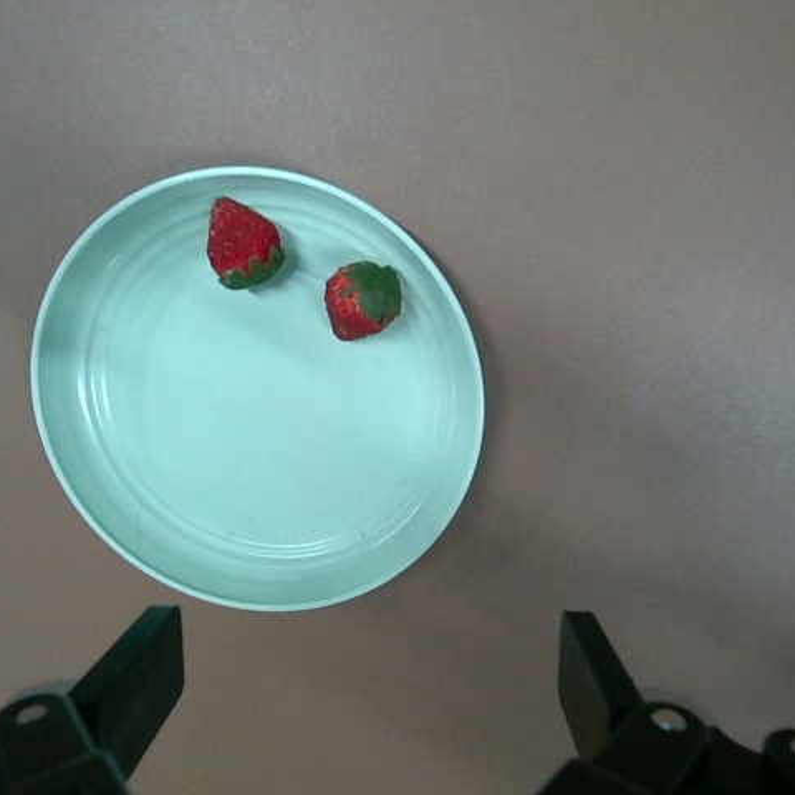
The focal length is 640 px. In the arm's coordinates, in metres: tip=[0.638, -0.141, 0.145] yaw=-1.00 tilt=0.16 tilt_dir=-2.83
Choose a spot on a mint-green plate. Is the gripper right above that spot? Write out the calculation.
Mint-green plate: at (272, 464)
Going straight down, the gripper lands at: (402, 466)
Offset right in the picture ≈ -0.062 m
Offset up in the picture ≈ -0.001 m
Picture right, in the arm's axes = (cos(yaw), sin(yaw)) = (cos(-1.00), sin(-1.00)) = (0.540, -0.841)
Picture up, in the arm's axes = (-sin(yaw), cos(yaw)) = (0.841, 0.540)
Move = offset right * picture right + offset up * picture up = -0.062 * (0.540, -0.841) + (-0.001) * (0.841, 0.540) = (-0.034, 0.052) m
New position = tip + move = (0.638, -0.141) + (-0.034, 0.052) = (0.604, -0.089) m
Length of the move = sqrt((-0.034)^2 + 0.052^2) = 0.062 m
Lined up (within 0.02 m)? 0.062 >= 0.02, so no
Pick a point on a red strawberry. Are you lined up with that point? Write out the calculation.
Red strawberry: at (247, 255)
Going straight down, the gripper lands at: (402, 466)
Offset right in the picture ≈ -0.058 m
Offset up in the picture ≈ 0.097 m
Picture right, in the arm's axes = (cos(yaw), sin(yaw)) = (cos(-1.00), sin(-1.00)) = (0.540, -0.841)
Picture up, in the arm's axes = (-sin(yaw), cos(yaw)) = (0.841, 0.540)
Move = offset right * picture right + offset up * picture up = -0.058 * (0.540, -0.841) + 0.097 * (0.841, 0.540) = (0.050, 0.101) m
New position = tip + move = (0.638, -0.141) + (0.050, 0.101) = (0.688, -0.040) m
Length of the move = sqrt(0.050^2 + 0.101^2) = 0.113 m
Lined up (within 0.02 m)? 0.113 >= 0.02, so no
